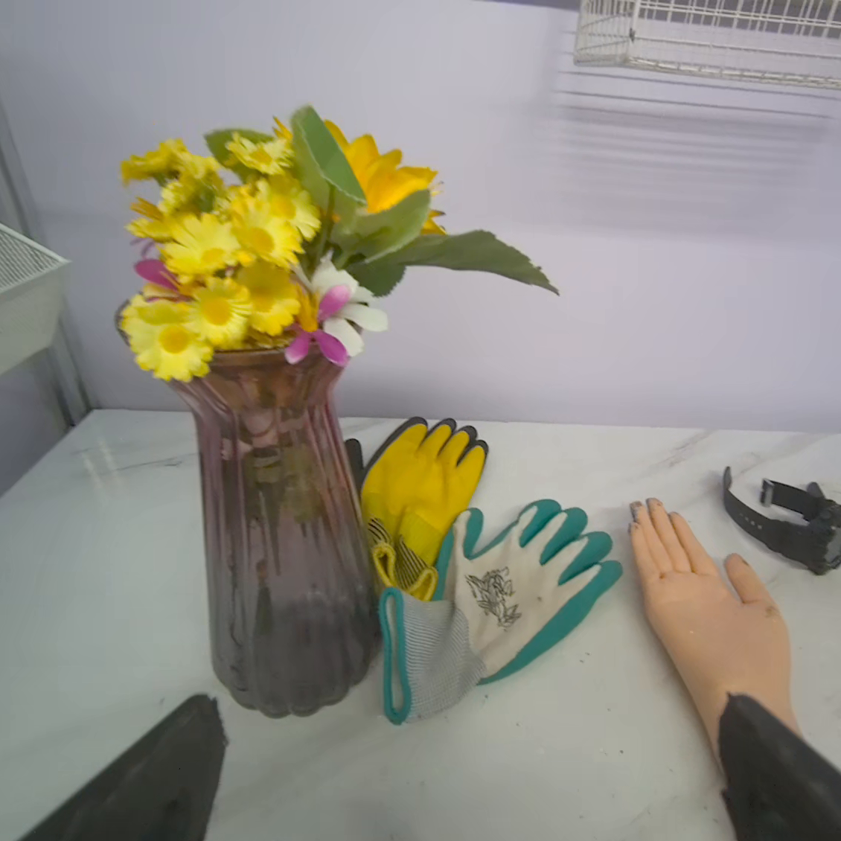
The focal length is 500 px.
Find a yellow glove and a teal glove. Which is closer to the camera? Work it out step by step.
Yellow glove: pixel (424, 469), depth ≈ 45.2 cm
Teal glove: pixel (519, 587), depth ≈ 35.6 cm
Depths: 35.6 < 45.2
Closer to the camera: teal glove
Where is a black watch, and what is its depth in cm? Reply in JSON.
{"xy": [816, 544], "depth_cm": 39.2}
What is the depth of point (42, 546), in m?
0.380
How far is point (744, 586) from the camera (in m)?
0.355
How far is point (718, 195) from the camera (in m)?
0.491
